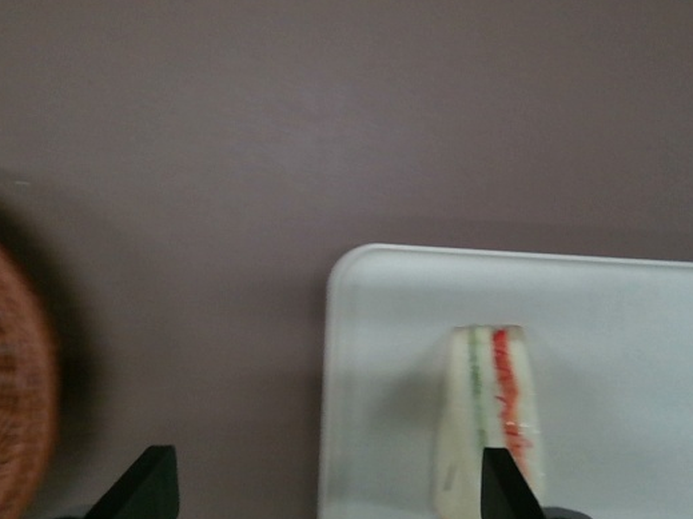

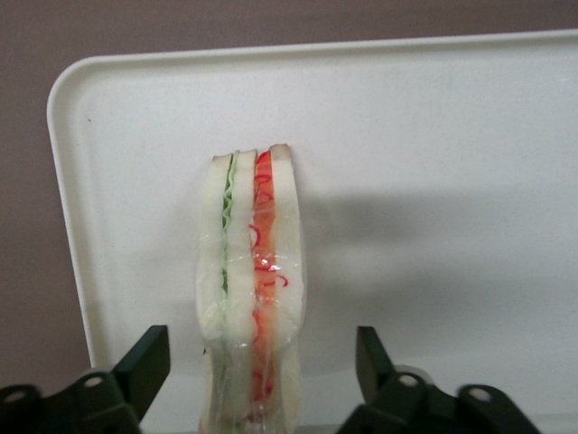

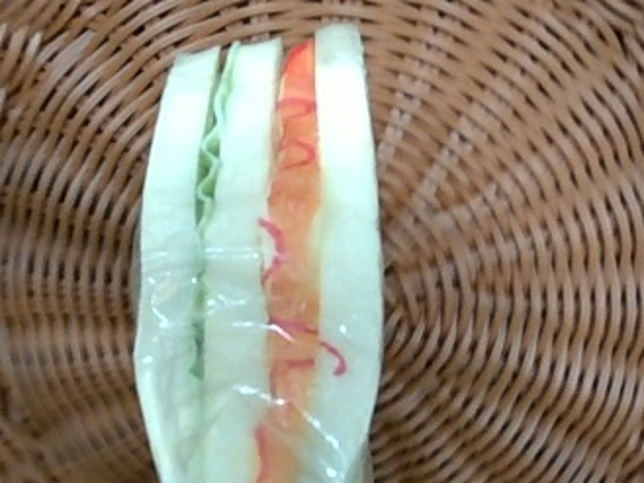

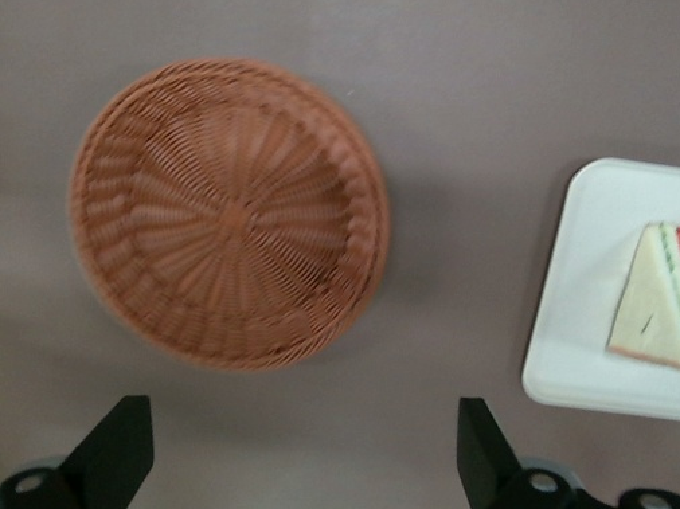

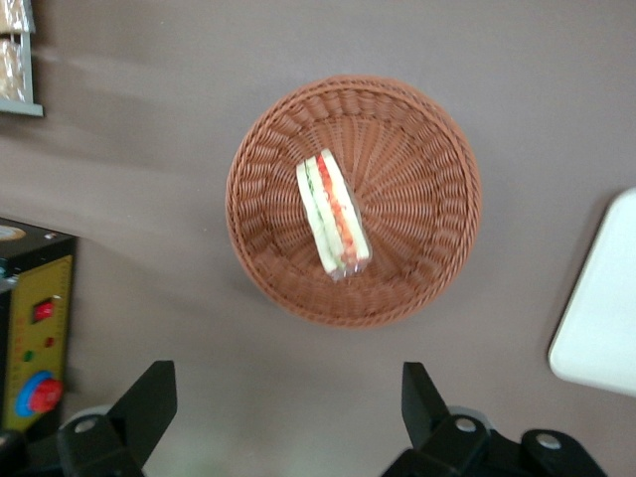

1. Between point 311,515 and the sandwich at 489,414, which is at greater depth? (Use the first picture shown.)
Point 311,515.
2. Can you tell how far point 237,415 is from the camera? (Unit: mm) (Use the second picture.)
140 millimetres.
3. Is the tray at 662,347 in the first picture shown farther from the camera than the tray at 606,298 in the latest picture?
No.
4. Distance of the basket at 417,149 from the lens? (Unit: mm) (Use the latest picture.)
466 millimetres.
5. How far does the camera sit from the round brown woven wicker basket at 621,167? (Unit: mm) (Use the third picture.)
219 millimetres.
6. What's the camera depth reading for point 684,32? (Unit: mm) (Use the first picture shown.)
338 millimetres.
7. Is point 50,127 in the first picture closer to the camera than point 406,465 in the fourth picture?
Yes.
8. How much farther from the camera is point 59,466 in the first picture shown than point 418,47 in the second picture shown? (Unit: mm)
194 millimetres.
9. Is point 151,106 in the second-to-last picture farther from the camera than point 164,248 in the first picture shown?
Yes.
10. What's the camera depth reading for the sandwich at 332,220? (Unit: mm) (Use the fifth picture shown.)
399 millimetres.
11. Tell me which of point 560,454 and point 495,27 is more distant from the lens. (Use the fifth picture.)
Point 495,27.
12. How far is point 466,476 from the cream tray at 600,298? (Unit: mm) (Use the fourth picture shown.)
463 millimetres.
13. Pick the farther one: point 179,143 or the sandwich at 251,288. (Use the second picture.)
Point 179,143.
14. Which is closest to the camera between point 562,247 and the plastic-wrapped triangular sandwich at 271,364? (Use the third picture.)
The plastic-wrapped triangular sandwich at 271,364.
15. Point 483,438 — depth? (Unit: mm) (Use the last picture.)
98 millimetres.
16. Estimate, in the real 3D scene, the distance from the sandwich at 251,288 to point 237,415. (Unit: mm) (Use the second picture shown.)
50 millimetres.
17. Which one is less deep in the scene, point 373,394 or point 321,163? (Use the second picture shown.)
Point 373,394.
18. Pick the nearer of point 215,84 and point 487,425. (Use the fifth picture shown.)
Point 487,425.
